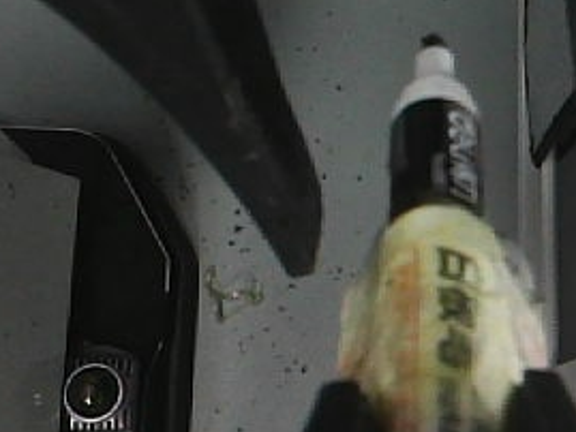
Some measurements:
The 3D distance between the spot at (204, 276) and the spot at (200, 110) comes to 0.97 metres.
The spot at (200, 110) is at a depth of 0.15 metres.
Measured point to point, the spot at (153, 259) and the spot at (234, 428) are 0.20 metres apart.
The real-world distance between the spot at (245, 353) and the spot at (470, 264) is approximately 0.97 metres.
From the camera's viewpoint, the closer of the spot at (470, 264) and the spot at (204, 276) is the spot at (470, 264).
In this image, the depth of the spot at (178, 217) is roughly 1.12 metres.
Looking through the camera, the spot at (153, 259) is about 1.00 metres away.
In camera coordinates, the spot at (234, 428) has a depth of 1.07 metres.
